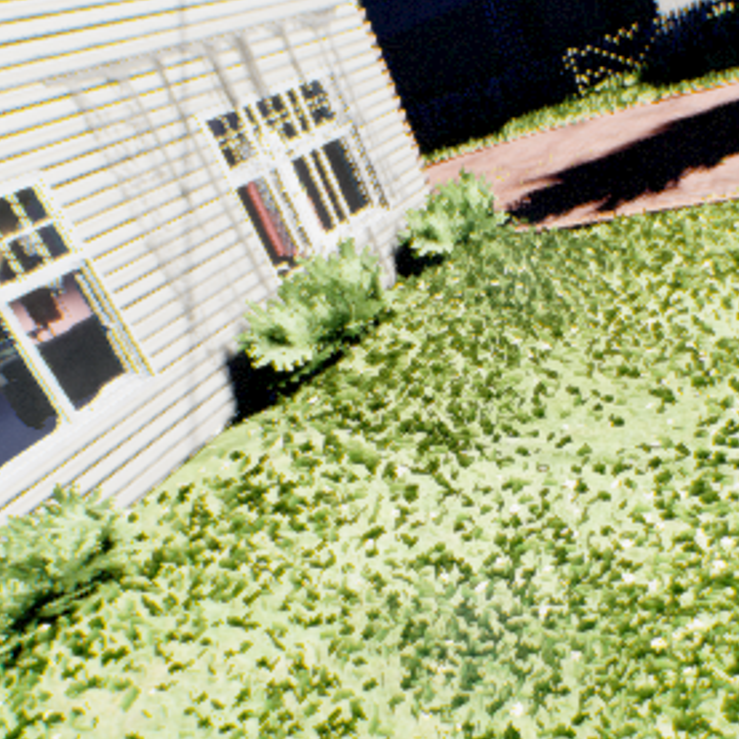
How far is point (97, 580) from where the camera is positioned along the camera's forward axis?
272 inches

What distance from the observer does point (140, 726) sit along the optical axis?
203 inches

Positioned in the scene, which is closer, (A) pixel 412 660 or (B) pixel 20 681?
(A) pixel 412 660

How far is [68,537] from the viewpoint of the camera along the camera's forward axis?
6.83 meters

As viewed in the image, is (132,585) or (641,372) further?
(641,372)

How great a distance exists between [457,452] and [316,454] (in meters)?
1.22

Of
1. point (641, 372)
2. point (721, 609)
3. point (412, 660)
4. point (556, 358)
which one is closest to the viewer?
point (721, 609)

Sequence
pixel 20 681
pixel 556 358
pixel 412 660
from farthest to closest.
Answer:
pixel 556 358 > pixel 20 681 > pixel 412 660

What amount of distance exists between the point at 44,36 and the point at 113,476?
3957mm

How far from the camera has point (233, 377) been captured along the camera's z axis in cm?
938

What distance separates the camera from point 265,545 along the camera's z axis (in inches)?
254

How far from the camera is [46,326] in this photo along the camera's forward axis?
18777 mm

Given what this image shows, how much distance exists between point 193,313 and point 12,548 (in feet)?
10.7

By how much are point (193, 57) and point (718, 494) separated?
727 cm

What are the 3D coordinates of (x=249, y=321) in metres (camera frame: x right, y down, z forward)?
(-1.19, -0.47, 9.35)

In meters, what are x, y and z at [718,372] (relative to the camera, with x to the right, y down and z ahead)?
(3.08, 0.03, 7.13)

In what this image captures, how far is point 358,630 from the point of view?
5.54 metres

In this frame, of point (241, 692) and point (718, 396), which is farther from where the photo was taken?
point (718, 396)

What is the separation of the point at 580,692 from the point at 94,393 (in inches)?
382

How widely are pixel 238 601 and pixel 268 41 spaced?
7.34 m

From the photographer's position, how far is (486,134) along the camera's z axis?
25.6m

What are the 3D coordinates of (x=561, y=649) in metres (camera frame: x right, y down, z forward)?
(1.12, 1.62, 4.71)

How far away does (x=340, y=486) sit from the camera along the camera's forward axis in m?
6.93
